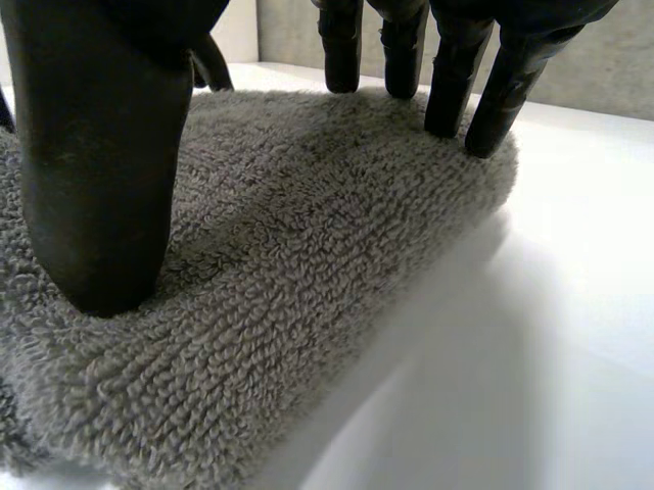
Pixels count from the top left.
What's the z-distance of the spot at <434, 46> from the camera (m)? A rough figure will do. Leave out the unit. 0.67
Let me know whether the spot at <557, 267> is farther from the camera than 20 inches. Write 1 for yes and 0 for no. 0
